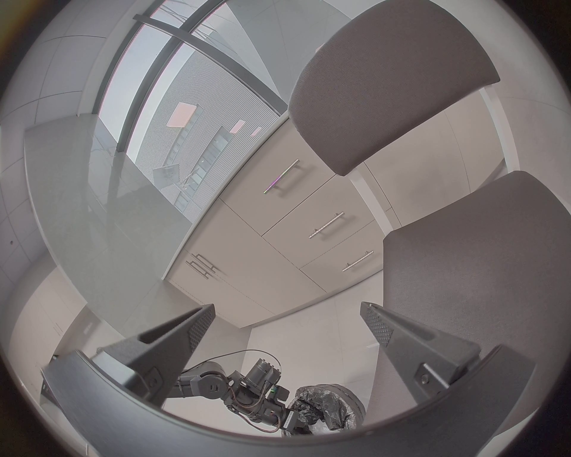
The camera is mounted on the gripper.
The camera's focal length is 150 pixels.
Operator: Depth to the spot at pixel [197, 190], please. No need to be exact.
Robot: 112cm.
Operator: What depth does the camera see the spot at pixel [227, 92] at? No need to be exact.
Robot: 71cm.
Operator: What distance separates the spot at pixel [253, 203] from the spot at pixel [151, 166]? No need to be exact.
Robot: 122cm.
